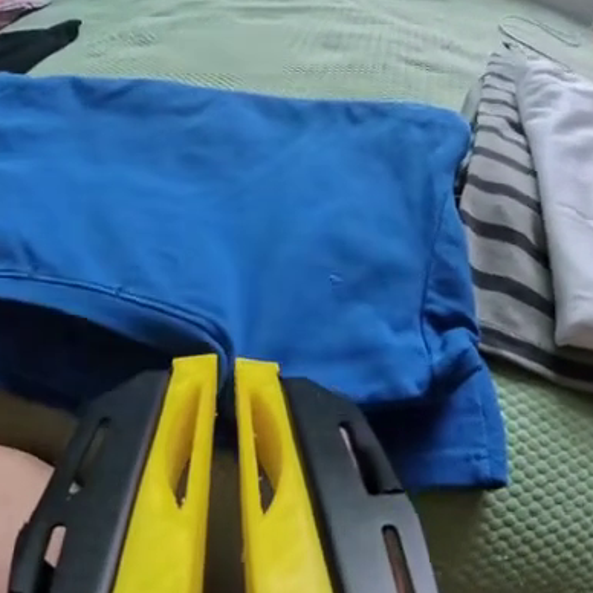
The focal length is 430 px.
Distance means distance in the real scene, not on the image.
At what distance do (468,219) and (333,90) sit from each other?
8.85 inches

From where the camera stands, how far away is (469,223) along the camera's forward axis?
25.8 cm

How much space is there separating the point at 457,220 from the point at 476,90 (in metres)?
0.237

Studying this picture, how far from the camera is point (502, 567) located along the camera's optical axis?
0.168 meters

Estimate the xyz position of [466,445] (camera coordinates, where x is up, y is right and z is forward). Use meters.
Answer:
(-0.066, 0.081, 0.183)

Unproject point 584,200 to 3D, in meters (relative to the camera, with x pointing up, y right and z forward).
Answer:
(0.071, 0.195, 0.258)

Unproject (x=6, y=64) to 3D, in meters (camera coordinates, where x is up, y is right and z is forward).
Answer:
(0.314, -0.350, 0.432)

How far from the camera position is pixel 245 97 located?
368 millimetres

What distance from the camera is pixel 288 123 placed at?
35.1 cm

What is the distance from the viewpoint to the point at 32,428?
0.198 meters

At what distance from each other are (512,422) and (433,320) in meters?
0.067

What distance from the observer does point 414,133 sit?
30.1 cm

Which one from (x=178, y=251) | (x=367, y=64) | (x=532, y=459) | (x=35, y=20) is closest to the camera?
(x=532, y=459)

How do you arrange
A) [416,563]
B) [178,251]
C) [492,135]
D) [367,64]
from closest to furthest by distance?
[416,563] < [178,251] < [492,135] < [367,64]

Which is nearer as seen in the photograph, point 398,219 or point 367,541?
point 367,541

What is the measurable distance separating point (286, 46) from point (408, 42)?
17.6 centimetres

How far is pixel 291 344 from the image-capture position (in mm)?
213

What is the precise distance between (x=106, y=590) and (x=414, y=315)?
0.195m

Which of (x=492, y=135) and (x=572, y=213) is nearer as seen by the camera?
(x=572, y=213)

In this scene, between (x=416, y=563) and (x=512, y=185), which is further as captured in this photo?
(x=512, y=185)

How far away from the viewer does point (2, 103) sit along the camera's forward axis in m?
0.326

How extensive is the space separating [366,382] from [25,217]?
0.239 metres

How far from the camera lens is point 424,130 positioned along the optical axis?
0.986ft
